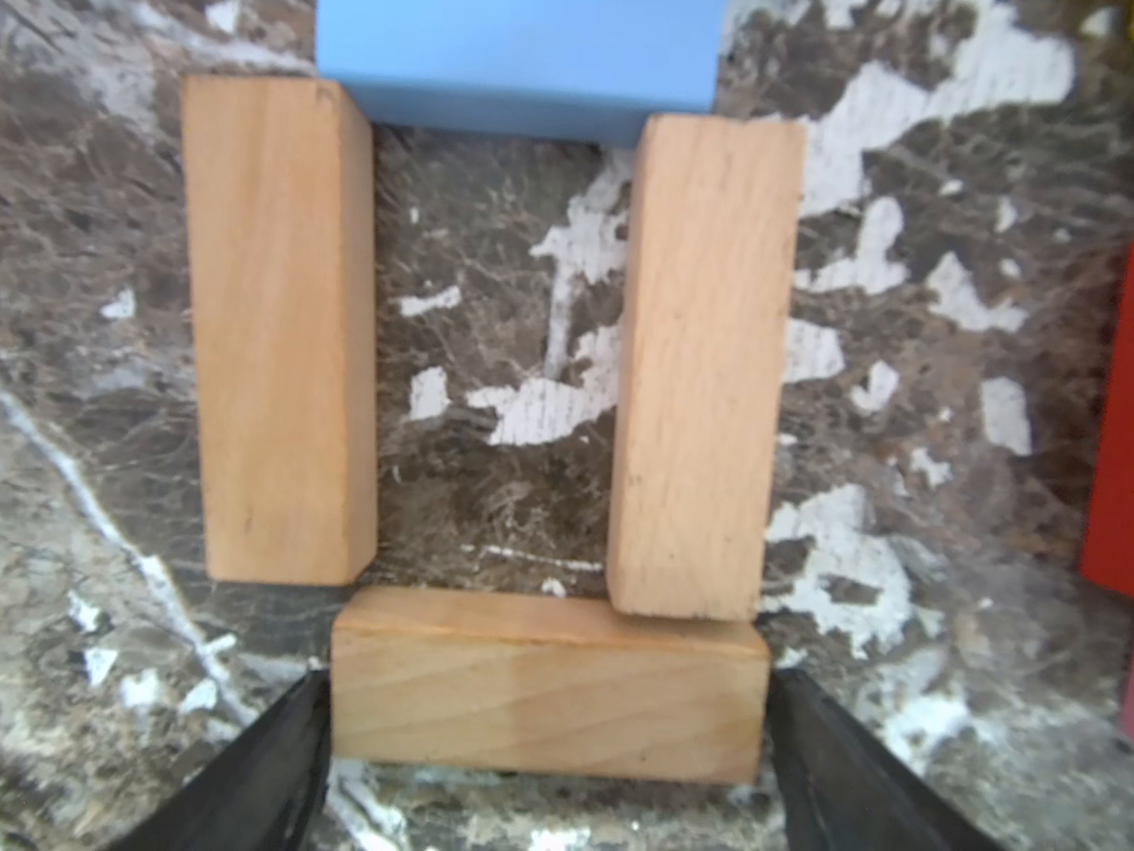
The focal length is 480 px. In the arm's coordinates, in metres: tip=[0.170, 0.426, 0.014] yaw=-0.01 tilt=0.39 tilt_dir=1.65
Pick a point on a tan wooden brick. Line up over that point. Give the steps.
Tan wooden brick: at (546, 707)
Going straight down, the gripper lands at: (553, 699)
Offset right in the image ~ 0.000 m
Offset up in the image ~ 0.005 m
Image right, in the arm's axes = (cos(yaw), sin(yaw)) = (cos(-0.01), sin(-0.01)) = (1.000, -0.010)
Image up, in the arm's axes = (-sin(yaw), cos(yaw)) = (0.010, 1.000)
Move = offset right * image right + offset up * image up = 0.000 * (1.000, -0.010) + 0.005 * (0.010, 1.000) = (0.000, 0.005) m
New position = tip + move = (0.170, 0.426) + (0.000, 0.005) = (0.170, 0.431) m
Length of the move = sqrt(0.000**2 + 0.005**2) = 0.005 m
Lined up before moving (within 0.02 m)? 0.005 < 0.02, so yes
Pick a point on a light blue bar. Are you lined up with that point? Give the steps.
Light blue bar: at (515, 59)
Going straight down, the gripper lands at: (553, 699)
Offset right in the image ~ -0.005 m
Offset up in the image ~ 0.103 m
Image right, in the arm's axes = (cos(yaw), sin(yaw)) = (cos(-0.01), sin(-0.01)) = (1.000, -0.010)
Image up, in the arm's axes = (-sin(yaw), cos(yaw)) = (0.010, 1.000)
Move = offset right * image right + offset up * image up = -0.005 * (1.000, -0.010) + 0.103 * (0.010, 1.000) = (-0.004, 0.103) m
New position = tip + move = (0.170, 0.426) + (-0.004, 0.103) = (0.166, 0.529) m
Length of the move = sqrt((-0.004)**2 + 0.103**2) = 0.103 m
Lined up (within 0.02 m)? 0.103 >= 0.02, so no
